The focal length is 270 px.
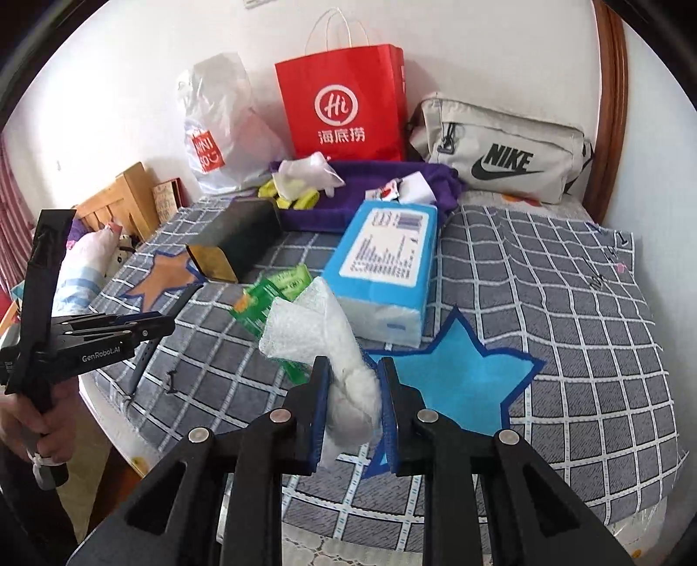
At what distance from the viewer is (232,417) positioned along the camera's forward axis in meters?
0.200

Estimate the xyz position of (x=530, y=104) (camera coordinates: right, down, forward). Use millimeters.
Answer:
(387, -421, 377)

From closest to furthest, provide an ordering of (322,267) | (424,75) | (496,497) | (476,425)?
1. (496,497)
2. (476,425)
3. (322,267)
4. (424,75)

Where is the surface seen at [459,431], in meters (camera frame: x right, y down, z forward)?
(0.032, 0.041, 0.070)

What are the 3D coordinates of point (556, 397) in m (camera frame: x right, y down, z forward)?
(0.172, 0.086, 0.169)

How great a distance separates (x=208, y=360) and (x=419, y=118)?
0.547m

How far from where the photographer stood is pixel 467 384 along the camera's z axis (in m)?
0.195

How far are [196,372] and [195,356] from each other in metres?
0.021

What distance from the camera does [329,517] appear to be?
138 millimetres

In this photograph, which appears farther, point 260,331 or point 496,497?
point 260,331

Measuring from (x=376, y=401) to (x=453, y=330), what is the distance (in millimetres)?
159

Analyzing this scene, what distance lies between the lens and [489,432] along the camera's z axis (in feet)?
0.538

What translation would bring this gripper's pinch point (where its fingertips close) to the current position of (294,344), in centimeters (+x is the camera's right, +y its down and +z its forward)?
(-3.1, -1.3, 0.2)

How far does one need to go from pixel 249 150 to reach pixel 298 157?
0.111 meters

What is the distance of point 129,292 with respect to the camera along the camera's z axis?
0.343 metres

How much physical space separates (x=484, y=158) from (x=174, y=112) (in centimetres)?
89.6

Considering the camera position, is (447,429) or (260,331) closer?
(447,429)

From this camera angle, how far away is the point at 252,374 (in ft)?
0.748

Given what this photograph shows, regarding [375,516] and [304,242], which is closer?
[375,516]

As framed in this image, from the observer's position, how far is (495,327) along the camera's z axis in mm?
228

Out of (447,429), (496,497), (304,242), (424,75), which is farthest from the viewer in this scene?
(424,75)

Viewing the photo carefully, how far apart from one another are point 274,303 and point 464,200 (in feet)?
1.280

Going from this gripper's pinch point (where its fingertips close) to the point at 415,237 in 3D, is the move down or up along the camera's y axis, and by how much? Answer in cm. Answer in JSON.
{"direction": "up", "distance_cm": 9.3}

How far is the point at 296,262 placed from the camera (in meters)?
0.335

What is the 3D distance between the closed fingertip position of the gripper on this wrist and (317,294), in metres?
0.042

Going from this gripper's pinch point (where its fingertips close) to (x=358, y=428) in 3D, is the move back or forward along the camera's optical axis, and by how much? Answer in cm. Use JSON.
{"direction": "back", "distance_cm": 2.7}

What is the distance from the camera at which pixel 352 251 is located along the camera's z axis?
0.797 ft
